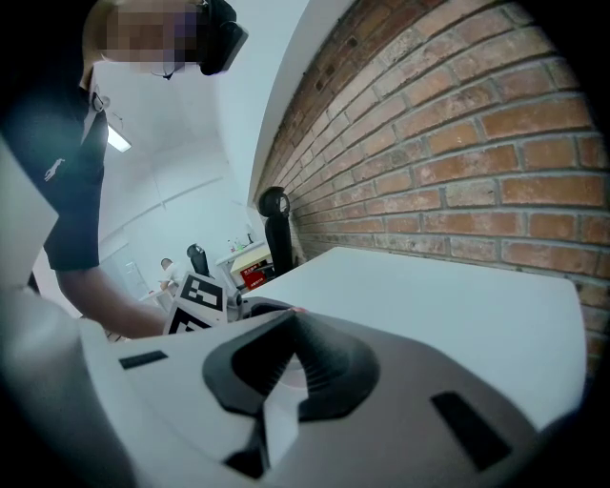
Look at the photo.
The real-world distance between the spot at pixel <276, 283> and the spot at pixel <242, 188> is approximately 1.70m.
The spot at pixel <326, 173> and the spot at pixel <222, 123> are 1.76m apart.
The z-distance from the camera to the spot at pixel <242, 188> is 1.80m.
